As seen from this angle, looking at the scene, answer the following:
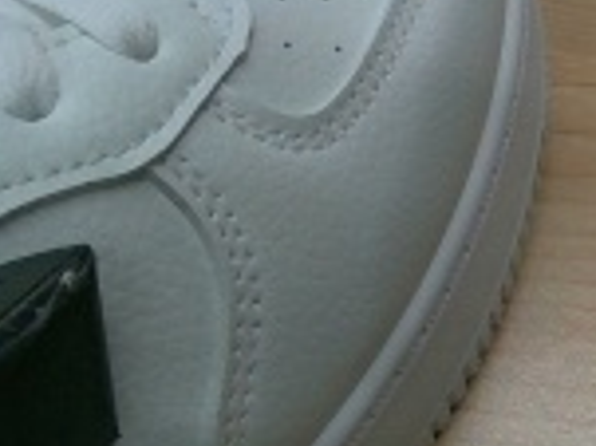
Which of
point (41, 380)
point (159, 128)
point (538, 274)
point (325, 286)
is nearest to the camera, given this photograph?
point (41, 380)

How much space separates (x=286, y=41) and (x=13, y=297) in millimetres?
52

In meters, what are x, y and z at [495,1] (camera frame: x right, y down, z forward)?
(0.034, -0.038, 0.142)

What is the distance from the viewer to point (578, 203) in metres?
0.165

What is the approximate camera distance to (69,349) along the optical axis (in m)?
0.081

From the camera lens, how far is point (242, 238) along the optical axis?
10.2 cm

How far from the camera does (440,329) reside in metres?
0.126

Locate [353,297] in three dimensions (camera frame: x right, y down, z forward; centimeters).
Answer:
(0.8, 1.1, 12.2)

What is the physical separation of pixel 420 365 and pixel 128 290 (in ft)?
0.157

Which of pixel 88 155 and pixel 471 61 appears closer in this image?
pixel 88 155

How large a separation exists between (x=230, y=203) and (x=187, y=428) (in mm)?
28

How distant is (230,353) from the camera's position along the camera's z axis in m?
0.112

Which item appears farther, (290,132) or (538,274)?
(538,274)

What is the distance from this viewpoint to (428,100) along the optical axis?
0.433ft

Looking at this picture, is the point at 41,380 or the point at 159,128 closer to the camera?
the point at 41,380

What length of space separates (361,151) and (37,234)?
5.0cm

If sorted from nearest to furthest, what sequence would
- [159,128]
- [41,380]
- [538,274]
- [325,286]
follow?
[41,380]
[159,128]
[325,286]
[538,274]

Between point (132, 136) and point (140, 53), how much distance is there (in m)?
0.011

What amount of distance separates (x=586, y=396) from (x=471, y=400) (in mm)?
20

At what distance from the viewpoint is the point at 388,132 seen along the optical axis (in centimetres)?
12.8

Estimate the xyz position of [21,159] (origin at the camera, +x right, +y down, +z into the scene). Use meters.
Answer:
(-0.027, -0.006, 0.093)

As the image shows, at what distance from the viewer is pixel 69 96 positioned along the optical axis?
0.098 metres

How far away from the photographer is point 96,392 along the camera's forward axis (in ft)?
0.282
